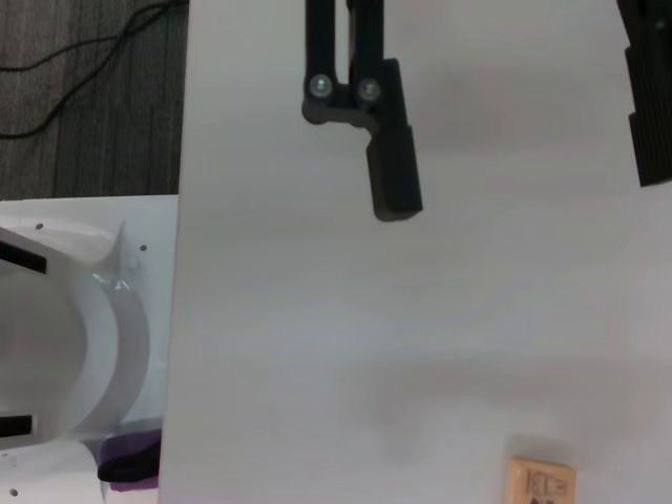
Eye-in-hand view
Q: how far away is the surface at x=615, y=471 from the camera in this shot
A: Somewhere near 22.3 centimeters.
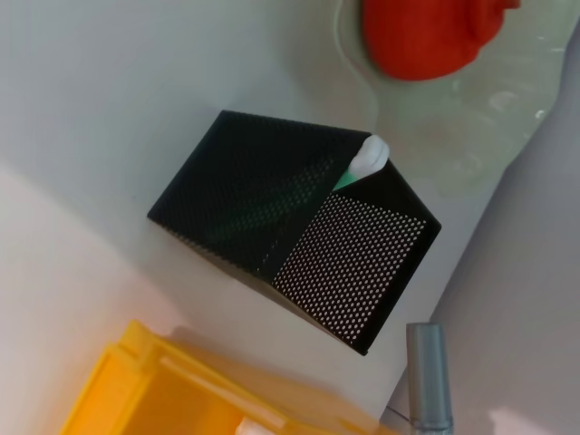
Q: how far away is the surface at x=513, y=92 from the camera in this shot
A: Somewhere near 41.8 centimeters.
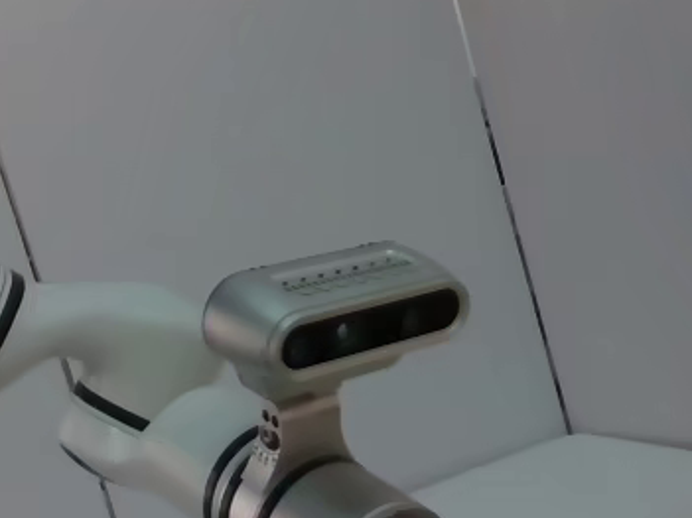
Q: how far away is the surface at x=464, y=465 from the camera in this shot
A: Somewhere near 105.8 centimeters.
